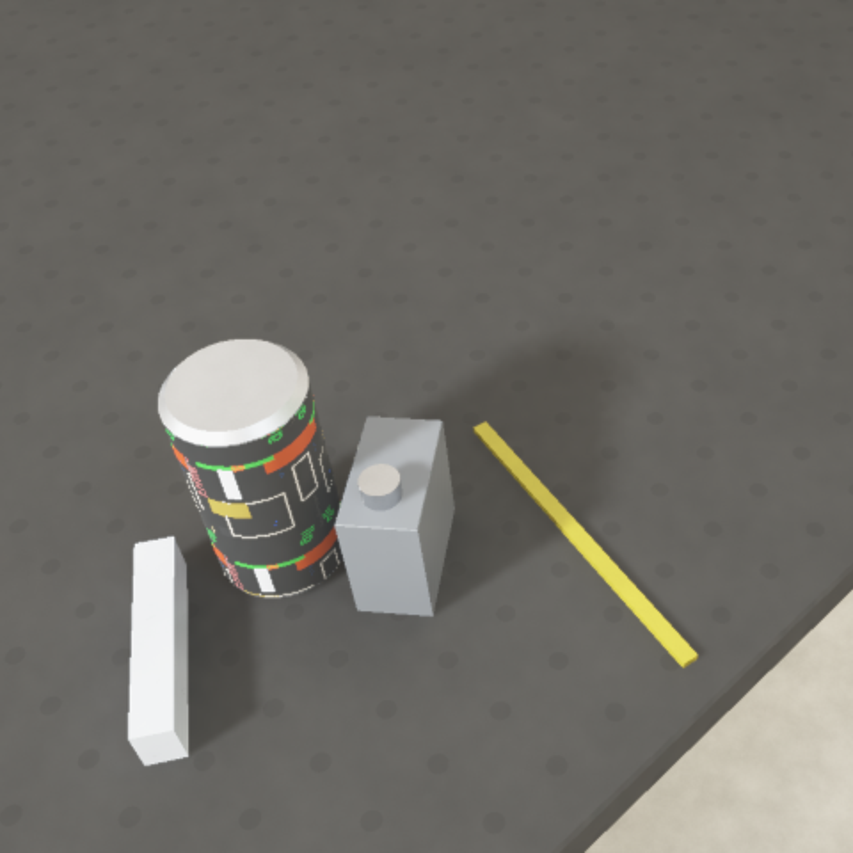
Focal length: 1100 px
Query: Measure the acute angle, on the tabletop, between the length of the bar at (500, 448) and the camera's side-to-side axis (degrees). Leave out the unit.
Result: 60
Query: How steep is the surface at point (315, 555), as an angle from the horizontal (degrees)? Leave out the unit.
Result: 90
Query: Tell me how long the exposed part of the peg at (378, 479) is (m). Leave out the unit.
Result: 0.011
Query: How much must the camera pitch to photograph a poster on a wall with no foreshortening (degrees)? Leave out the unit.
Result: 47
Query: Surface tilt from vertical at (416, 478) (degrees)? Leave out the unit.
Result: 90
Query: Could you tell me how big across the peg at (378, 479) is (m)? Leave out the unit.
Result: 0.019
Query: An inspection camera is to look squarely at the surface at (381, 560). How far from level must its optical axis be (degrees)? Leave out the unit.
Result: 0
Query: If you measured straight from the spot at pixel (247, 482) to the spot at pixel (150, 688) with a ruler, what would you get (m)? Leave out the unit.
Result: 0.104
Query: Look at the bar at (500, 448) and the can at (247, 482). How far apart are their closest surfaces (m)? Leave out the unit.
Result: 0.091
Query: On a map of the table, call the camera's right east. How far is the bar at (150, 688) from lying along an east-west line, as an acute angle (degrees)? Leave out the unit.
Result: 81
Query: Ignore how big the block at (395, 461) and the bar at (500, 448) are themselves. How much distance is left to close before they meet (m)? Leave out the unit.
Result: 0.038
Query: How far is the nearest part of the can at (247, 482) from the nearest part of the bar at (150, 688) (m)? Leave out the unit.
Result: 0.018
